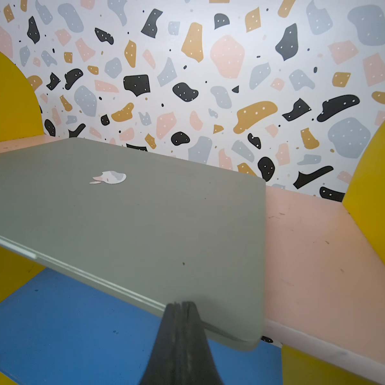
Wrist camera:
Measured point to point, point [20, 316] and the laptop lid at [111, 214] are 36.1 centimeters apart.
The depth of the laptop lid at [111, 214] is 16.1 centimeters.
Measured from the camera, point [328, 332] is 11.5 centimeters away.
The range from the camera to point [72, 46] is 42.2 centimeters.
